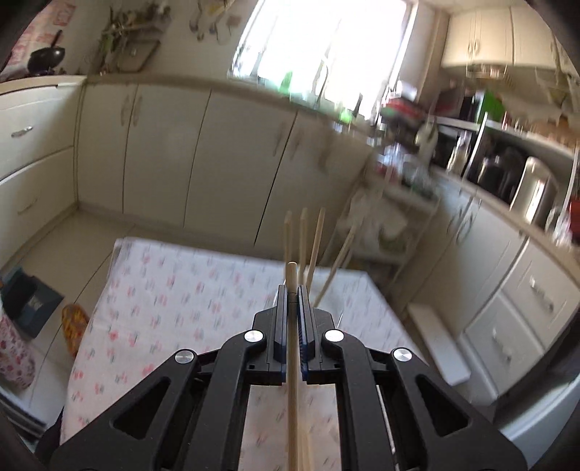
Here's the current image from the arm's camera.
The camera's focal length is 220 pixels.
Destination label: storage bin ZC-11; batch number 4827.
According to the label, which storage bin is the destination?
Storage bin ZC-11.

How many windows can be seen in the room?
There is one window visible in the room.

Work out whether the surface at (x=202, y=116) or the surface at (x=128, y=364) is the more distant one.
The surface at (x=202, y=116), by depth.

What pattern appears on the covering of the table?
The light-coloured covering bears a repeated pattern of small pinkish motifs.

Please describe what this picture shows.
The picture shows a kitchen with pale cabinets and a bright window, where a black gripper holds a thin wooden stick in front of a patterned table on which more sticks stand upright.

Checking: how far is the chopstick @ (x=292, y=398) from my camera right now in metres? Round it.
Maybe 0.10 metres.

